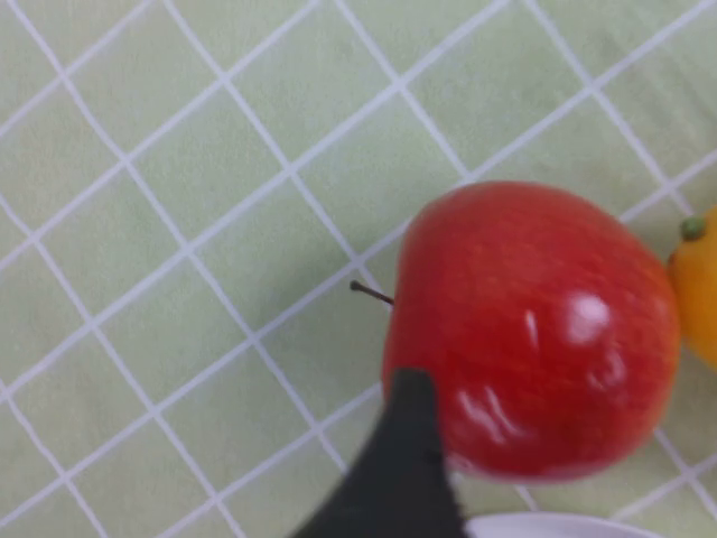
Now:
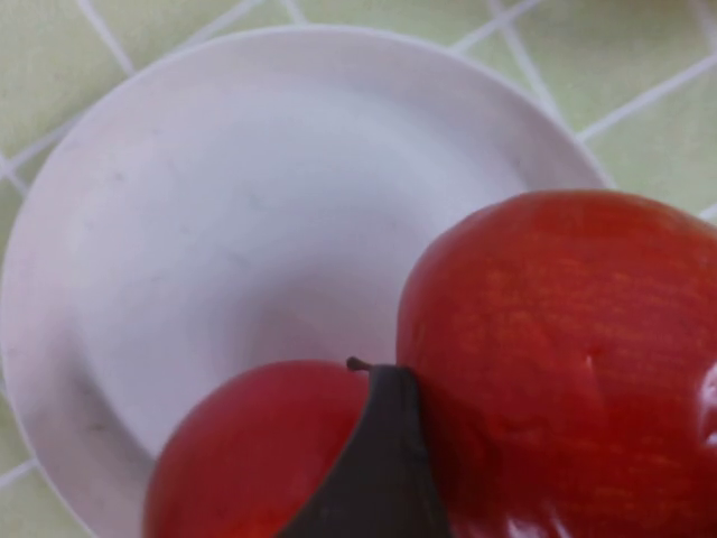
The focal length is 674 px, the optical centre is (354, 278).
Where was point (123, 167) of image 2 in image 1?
out of view
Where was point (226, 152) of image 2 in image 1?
out of view
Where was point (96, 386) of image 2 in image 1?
out of view
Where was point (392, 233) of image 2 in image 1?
out of view
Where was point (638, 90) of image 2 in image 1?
out of view
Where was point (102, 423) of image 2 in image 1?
out of view
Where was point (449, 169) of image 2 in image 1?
out of view
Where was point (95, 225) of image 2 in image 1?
out of view
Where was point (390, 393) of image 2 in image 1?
on the gripper
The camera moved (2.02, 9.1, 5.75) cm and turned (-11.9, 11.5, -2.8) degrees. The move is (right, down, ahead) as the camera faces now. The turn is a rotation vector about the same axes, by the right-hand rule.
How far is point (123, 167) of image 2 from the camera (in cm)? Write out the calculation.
Same point in image 1: out of view, so can't triangulate
Depth ≈ 19.4 cm
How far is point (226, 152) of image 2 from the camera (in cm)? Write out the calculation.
Same point in image 1: out of view, so can't triangulate
Depth ≈ 19.6 cm
